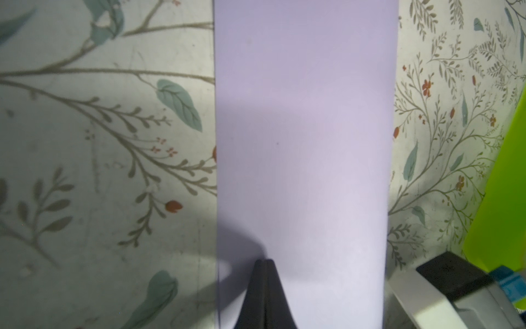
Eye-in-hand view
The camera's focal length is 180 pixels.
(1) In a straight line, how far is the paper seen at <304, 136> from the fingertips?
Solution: 0.068 metres
